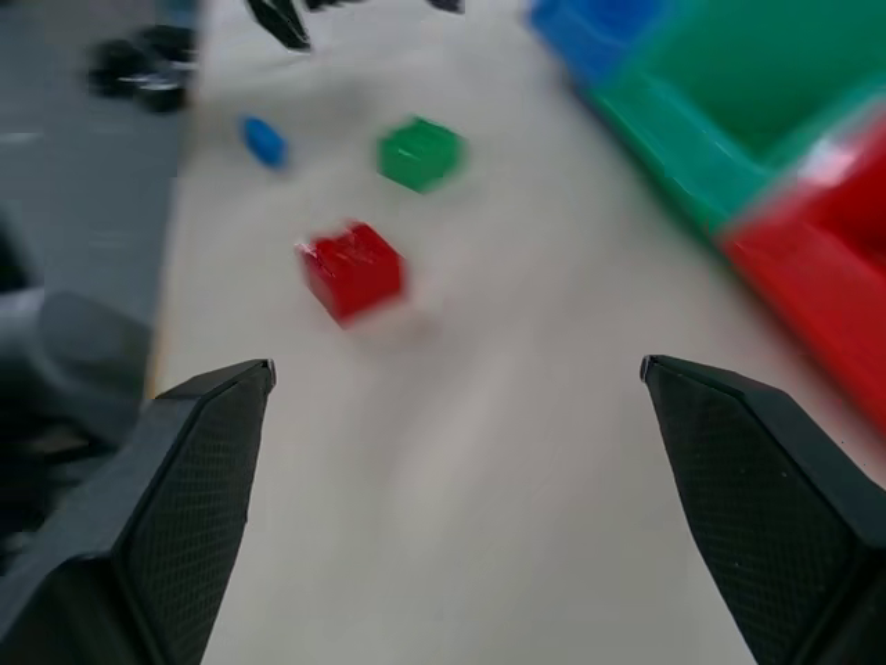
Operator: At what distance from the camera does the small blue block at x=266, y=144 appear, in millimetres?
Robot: 281
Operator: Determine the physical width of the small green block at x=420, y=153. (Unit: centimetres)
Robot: 3.8
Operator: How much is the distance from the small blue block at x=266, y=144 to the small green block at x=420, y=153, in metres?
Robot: 0.082
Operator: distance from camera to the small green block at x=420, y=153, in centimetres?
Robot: 26.4
